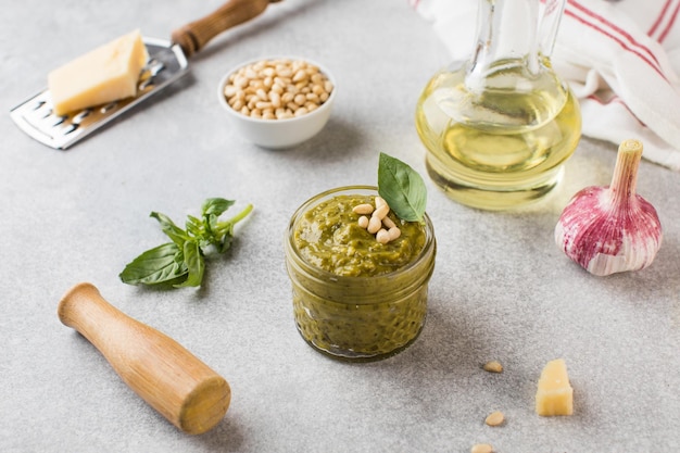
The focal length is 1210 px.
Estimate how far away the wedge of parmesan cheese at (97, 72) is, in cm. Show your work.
Edges: (50, 98), (148, 56)
Physical span ≈ 7.2 cm
Span in pixels = √((148 - 50)² + (98 - 56)²) = 107 px
Depth = focal length · physical span / span in pixels = 1210 · 7.2 / 107 = 81.4 cm
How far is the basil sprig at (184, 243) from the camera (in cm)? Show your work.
Edges: (120, 279), (252, 205)
Physical span ≈ 8.7 cm
Span in pixels = √((252 - 120)² + (279 - 205)²) = 151 px
Depth = focal length · physical span / span in pixels = 1210 · 8.7 / 151 = 69.7 cm
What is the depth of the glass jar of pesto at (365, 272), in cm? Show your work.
Edges: (359, 185), (359, 360)
Physical span ≈ 8.9 cm
Span in pixels = 360 - 185 = 175 px
Depth = focal length · physical span / span in pixels = 1210 · 8.9 / 175 = 61.5 cm
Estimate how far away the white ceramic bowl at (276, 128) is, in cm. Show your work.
Edges: (217, 94), (336, 94)
Physical span ≈ 7.5 cm
Span in pixels = 336 - 217 = 119 px
Depth = focal length · physical span / span in pixels = 1210 · 7.5 / 119 = 76.3 cm
